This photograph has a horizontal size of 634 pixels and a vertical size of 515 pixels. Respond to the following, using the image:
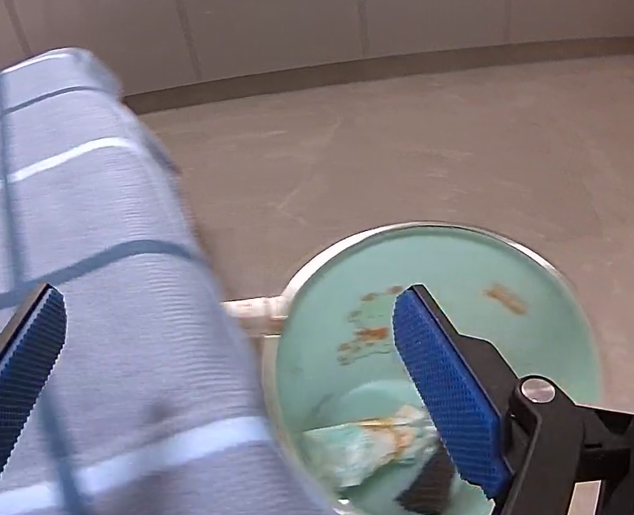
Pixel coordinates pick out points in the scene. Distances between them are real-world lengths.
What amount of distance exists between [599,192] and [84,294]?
996 millimetres

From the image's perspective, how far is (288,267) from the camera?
85.0 cm

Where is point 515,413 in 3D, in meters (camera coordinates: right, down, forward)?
(0.035, 0.028, 0.077)

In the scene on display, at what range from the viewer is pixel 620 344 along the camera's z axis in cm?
68.3

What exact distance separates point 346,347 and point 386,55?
3.062 ft

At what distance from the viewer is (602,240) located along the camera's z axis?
818mm

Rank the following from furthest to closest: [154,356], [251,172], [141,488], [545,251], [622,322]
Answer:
1. [251,172]
2. [545,251]
3. [622,322]
4. [154,356]
5. [141,488]

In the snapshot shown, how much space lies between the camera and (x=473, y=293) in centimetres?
37.4

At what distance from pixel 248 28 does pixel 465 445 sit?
1.13 meters

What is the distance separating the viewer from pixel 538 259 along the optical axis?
319mm

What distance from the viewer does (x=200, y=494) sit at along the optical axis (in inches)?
5.55

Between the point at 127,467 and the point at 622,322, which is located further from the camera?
the point at 622,322

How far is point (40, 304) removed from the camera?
96 mm

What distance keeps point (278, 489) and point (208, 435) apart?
0.03 m

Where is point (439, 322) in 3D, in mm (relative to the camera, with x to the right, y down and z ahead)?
(26, 14, 101)

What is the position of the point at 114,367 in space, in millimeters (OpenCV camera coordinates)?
(-76, 45, 174)

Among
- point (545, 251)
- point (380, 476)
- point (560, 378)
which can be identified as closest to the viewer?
point (560, 378)

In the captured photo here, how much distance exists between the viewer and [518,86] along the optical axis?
115.7 cm

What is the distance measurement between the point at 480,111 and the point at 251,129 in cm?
55.8

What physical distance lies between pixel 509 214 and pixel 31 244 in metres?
0.84

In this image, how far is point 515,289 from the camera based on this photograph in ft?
1.14

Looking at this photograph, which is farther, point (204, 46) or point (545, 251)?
point (204, 46)

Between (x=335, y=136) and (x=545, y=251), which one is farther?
(x=335, y=136)
